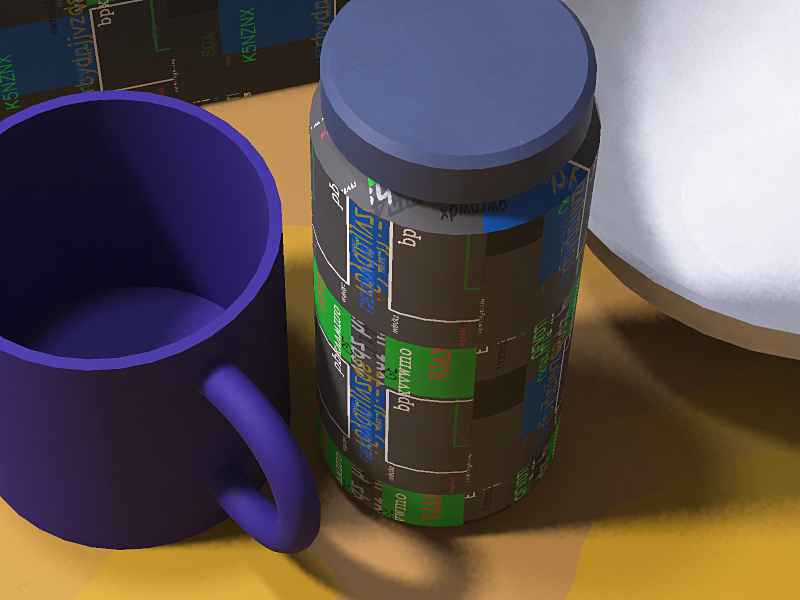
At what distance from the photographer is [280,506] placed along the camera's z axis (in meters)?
0.481

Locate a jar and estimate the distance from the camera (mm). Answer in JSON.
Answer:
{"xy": [448, 246], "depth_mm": 439}

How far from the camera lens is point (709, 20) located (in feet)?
2.031

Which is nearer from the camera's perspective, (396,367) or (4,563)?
(396,367)

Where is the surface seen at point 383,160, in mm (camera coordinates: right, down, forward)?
(-3, -28, 427)

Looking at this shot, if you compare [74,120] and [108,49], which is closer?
[74,120]

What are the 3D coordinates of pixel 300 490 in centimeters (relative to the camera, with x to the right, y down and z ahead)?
(-2.2, 4.3, 47.8)

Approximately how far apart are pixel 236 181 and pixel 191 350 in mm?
62

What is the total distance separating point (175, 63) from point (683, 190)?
5.88 inches

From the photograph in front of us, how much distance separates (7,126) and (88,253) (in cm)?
6.1

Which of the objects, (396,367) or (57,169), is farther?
(57,169)

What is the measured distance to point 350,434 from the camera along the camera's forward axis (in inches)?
20.28

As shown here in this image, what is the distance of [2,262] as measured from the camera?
541 mm

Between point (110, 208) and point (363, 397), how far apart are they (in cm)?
9.7

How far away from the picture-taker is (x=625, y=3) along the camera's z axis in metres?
0.605

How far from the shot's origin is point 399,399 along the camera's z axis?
48.9cm

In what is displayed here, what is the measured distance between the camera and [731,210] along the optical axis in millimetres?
597

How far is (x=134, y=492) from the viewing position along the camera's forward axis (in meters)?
0.512
